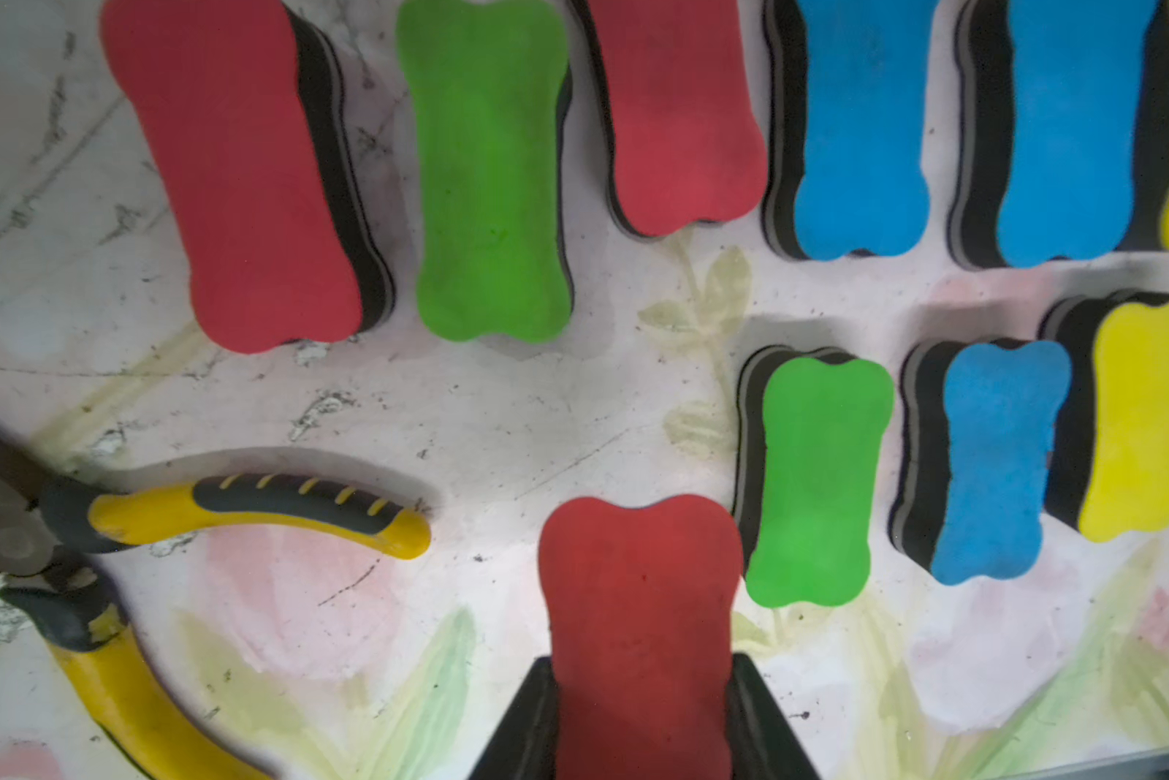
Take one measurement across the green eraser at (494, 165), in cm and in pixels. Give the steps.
Real size ≈ 3.1 cm
Edges: (419, 166), (559, 165)
Size in the image = √((559 − 419)² + (166 − 165)²) = 140 px
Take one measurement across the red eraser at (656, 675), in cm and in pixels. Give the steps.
Real size ≈ 3.2 cm
Edges: (554, 675), (730, 675)
Size in the image = 730 − 554 = 176 px
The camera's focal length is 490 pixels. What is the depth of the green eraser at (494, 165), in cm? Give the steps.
Distance = focal length × real size ÷ size in the image = 490 × 3.1 ÷ 140 = 10.8 cm
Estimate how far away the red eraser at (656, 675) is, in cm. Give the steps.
Distance = focal length × real size ÷ size in the image = 490 × 3.2 ÷ 176 = 8.9 cm
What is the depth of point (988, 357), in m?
0.140
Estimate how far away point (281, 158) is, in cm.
10.7
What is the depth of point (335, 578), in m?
0.153
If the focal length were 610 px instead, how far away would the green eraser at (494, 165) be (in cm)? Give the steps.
Distance = focal length × real size ÷ size in the image = 610 × 3.1 ÷ 140 = 13.5 cm
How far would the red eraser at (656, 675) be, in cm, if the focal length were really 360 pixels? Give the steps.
Distance = focal length × real size ÷ size in the image = 360 × 3.2 ÷ 176 = 6.5 cm
